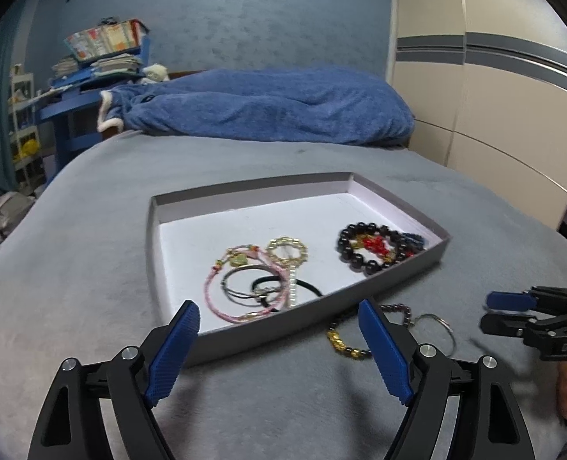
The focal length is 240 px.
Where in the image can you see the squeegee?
I can't spot any squeegee.

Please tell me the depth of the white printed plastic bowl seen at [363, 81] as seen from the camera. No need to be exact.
This photo doesn't show any white printed plastic bowl.

Camera-to-spot at [246, 201] range? No need to be exact.
30 centimeters

Order the blue blanket seen at [265, 105] and the spot at [200, 407] by distance to the camera: which is closest?
The spot at [200, 407]

